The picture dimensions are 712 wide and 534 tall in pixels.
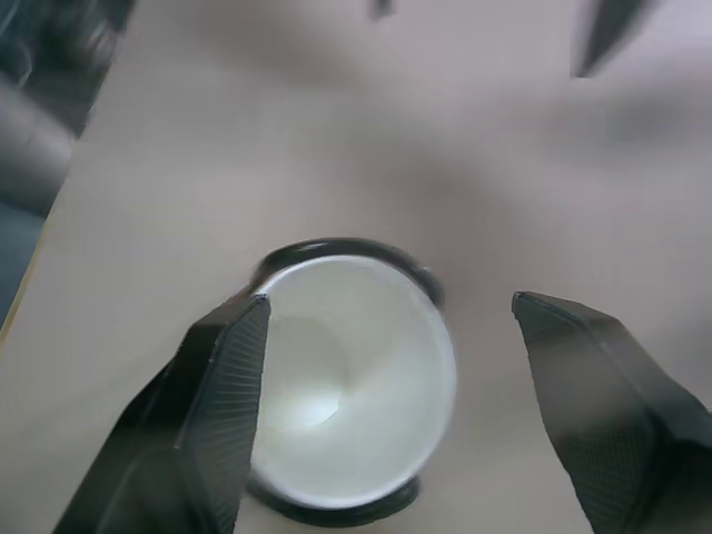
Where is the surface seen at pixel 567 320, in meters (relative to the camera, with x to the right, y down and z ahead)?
(0.039, 0.010, 0.079)

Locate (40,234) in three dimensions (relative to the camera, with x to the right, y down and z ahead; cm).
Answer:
(-16.8, -1.8, 23.5)

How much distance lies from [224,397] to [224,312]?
22 millimetres

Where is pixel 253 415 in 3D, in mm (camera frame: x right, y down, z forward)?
(-19, 29, 85)

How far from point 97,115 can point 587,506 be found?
11.81 inches

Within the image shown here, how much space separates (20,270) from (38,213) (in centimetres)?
3.3

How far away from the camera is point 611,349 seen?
0.225 feet

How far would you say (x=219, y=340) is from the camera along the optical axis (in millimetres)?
70

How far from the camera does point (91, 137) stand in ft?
0.843

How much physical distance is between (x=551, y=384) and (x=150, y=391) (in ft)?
0.233

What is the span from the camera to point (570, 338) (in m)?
0.078

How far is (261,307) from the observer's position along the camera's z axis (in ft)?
0.313

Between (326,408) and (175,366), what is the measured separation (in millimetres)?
166

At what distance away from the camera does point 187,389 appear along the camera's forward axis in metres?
0.062

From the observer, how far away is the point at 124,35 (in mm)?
278

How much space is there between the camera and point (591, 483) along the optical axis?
7.1 centimetres

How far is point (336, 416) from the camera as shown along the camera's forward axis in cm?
21.6
